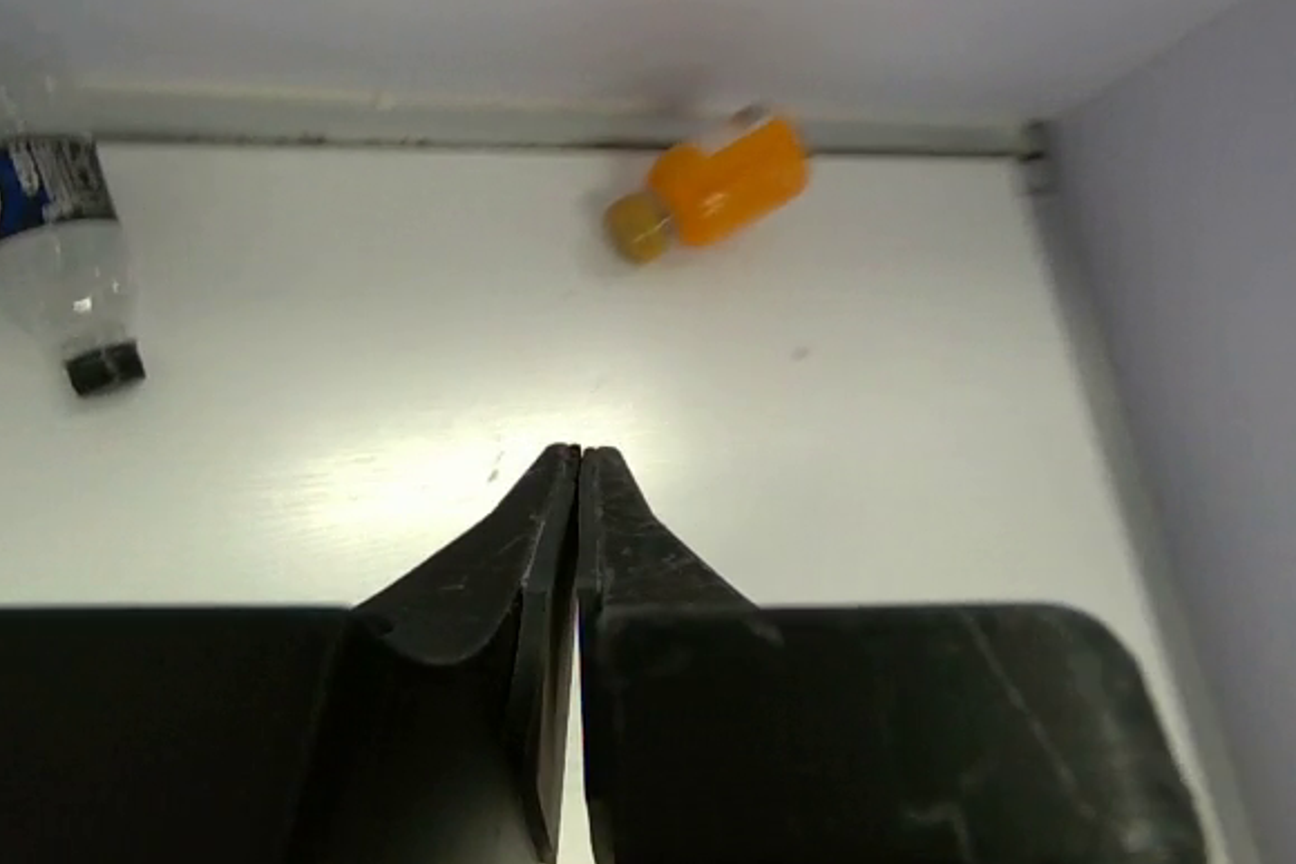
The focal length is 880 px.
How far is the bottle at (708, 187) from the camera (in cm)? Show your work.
Actual span ≈ 12.4 cm
Opposite edges: (611, 238), (801, 139)
Span in pixels = √((801 − 611)² + (238 − 139)²) = 214 px
Distance = focal length × actual span ÷ span in pixels = 880 × 12.4 ÷ 214 = 51.0 cm
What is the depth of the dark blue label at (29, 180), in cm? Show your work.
Actual span ≈ 3.9 cm
Opposite edges: (19, 136), (40, 225)
Span in pixels = √((40 − 19)² + (225 − 136)²) = 91 px
Distance = focal length × actual span ÷ span in pixels = 880 × 3.9 ÷ 91 = 37.7 cm
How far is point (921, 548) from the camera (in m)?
0.551
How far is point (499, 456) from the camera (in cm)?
46.6
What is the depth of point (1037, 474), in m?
0.604
